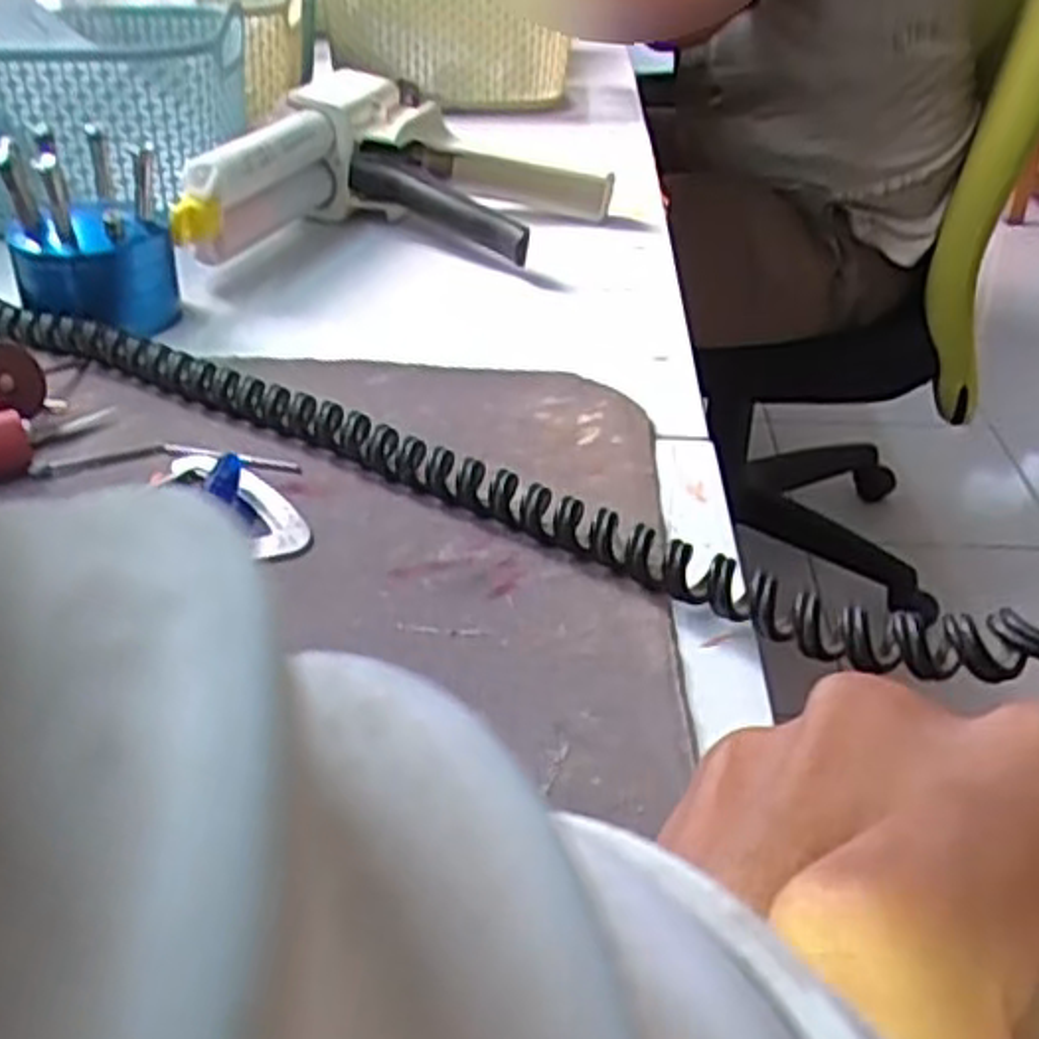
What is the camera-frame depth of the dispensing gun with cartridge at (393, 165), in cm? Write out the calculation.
Edges: (180, 177), (615, 177)
Actual span parallel to the image plane: about 19.5 cm
Apparent span = 615 - 180 = 435 px
Focal length: about 1140 px
Distance from the camera = focal length * actual span / apparent span = 1140 * 19.5 / 435 = 51.1 cm
